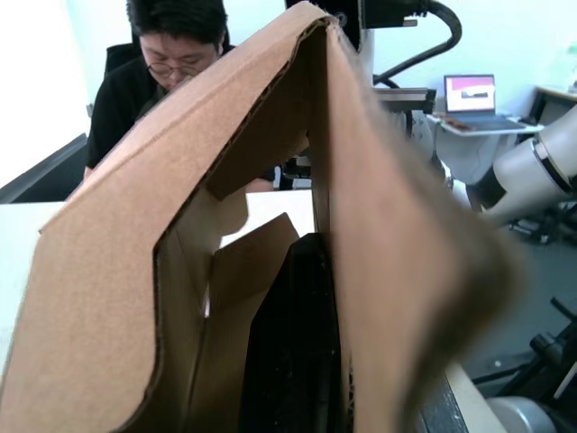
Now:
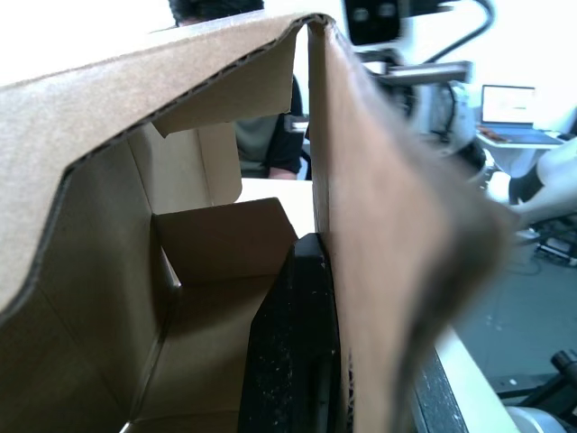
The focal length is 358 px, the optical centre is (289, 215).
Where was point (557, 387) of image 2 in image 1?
[535, 370]
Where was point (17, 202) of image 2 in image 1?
moved
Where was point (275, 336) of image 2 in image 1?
on the gripper
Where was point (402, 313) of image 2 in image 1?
on the gripper
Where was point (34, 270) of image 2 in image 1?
on the gripper
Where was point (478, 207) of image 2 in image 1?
on the gripper
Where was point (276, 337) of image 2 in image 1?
on the gripper
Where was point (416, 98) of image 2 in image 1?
hidden
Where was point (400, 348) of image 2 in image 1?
on the gripper
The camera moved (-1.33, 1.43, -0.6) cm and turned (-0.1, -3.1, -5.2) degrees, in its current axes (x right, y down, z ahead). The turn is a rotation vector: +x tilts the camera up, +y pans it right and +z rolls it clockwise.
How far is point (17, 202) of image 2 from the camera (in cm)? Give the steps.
In image 1: it moved, so can't triangulate
Estimated depth ~ 5.5 cm
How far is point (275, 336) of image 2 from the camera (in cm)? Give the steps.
In image 1: it moves with the camera, so can't triangulate
Estimated depth ~ 6.0 cm
